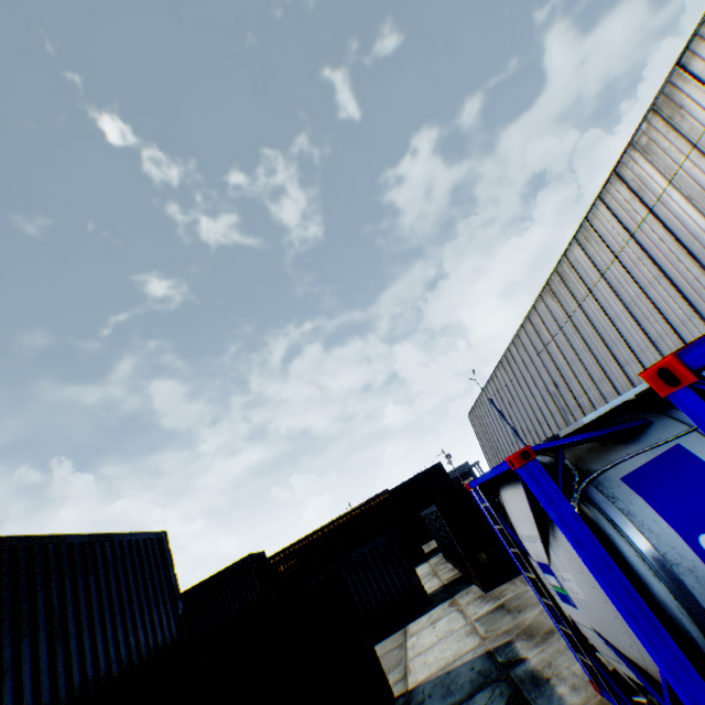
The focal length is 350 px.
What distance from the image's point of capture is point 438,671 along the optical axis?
805 centimetres

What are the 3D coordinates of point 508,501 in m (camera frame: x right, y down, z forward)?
(2.16, 2.07, 4.89)

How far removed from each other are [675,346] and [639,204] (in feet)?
21.8

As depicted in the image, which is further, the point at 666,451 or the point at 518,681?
the point at 518,681

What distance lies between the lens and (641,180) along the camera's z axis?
50.8ft

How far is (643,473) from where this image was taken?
3.52 metres

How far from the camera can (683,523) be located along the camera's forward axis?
126 inches

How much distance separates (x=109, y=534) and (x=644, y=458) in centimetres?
1045

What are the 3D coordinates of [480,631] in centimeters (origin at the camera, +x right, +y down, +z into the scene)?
(322, 701, 884)

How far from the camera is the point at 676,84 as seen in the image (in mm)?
13047

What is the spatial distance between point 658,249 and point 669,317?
10.3 feet

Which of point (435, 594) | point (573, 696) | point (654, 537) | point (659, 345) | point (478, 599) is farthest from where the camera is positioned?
point (659, 345)

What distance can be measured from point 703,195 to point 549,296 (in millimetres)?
11664

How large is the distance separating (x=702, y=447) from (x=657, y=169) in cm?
1679

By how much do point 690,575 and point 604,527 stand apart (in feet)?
2.16

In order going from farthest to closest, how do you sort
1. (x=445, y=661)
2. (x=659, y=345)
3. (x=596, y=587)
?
(x=659, y=345) → (x=445, y=661) → (x=596, y=587)

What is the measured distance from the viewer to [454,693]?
6801 mm

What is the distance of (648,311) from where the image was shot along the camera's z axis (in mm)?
17031

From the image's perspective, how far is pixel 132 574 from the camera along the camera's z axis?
8430 millimetres

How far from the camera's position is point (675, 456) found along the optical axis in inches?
139

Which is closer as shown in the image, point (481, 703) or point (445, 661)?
point (481, 703)

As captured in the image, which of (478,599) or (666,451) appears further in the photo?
(478,599)

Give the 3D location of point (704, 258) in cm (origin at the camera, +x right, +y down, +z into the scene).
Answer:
(1379, -369, 1381)
